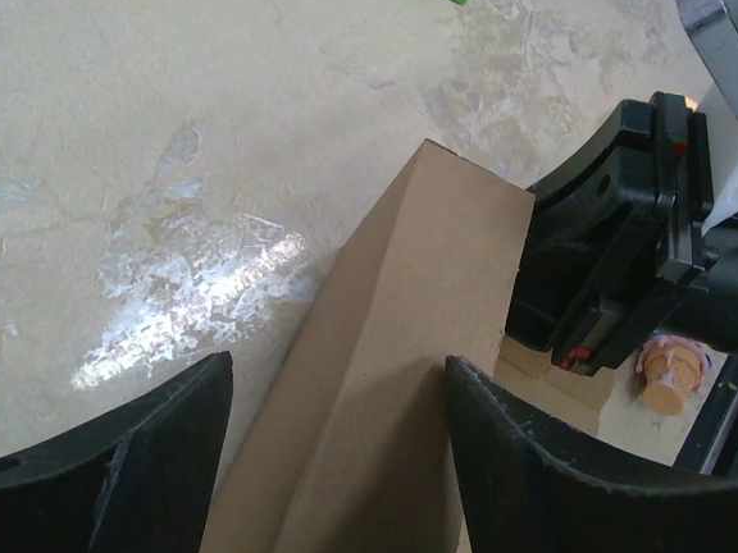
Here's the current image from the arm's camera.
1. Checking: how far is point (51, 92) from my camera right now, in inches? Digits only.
8.6
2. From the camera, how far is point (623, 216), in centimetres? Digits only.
15.9
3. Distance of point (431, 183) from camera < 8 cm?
no
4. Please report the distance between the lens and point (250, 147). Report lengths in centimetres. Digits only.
25.4
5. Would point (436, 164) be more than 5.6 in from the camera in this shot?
yes
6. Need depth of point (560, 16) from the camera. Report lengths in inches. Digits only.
16.4
